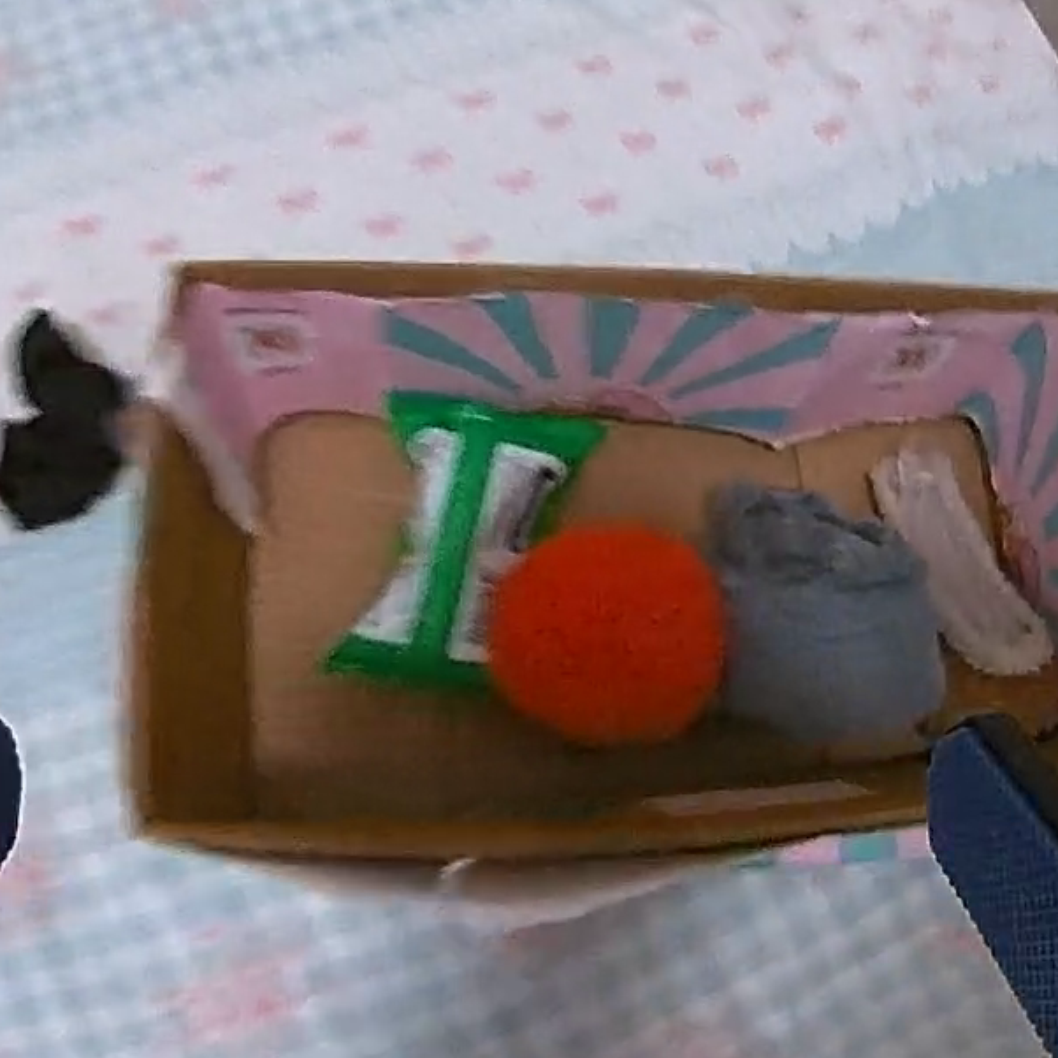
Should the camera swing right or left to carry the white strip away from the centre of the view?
Left
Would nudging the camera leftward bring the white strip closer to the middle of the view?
No
